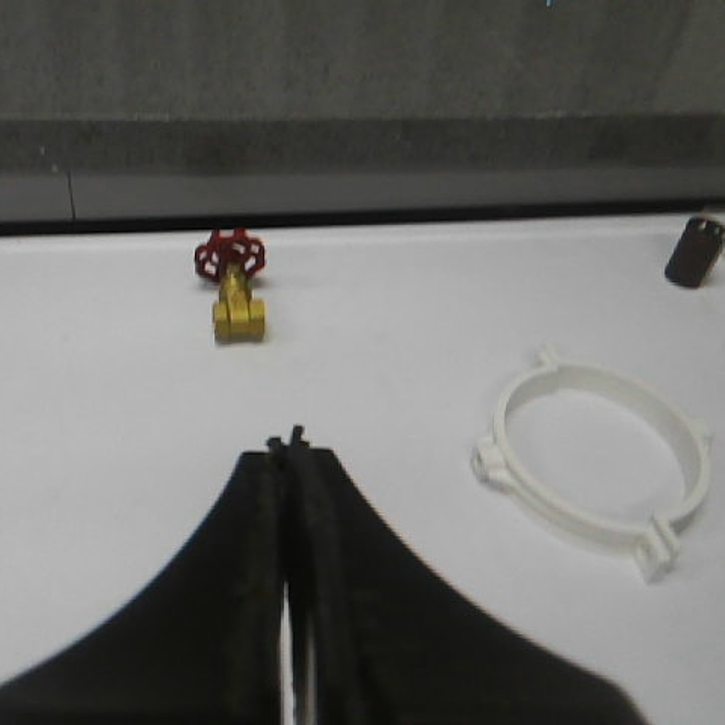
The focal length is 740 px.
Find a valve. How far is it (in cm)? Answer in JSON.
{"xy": [228, 260], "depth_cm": 52.5}
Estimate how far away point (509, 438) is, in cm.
45.2
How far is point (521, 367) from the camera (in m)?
0.502
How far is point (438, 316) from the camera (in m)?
0.538
